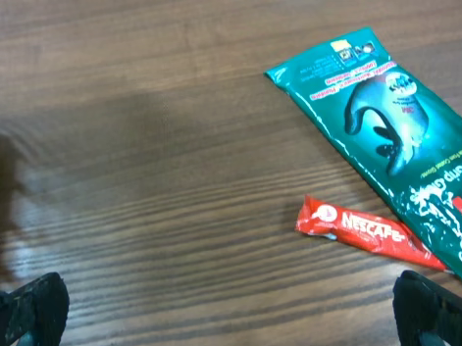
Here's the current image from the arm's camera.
1. If the green packet at [461, 189] should be pushed away from the red sachet at [379, 234], do the fingers go on its left or right side in the camera image?
left
2. If this photo were cropped to just its left half, would most of the green packet at [461, 189] survive the crop?
no
3. Would turning the camera right swing it toward or away from the red sachet at [379, 234]?
toward
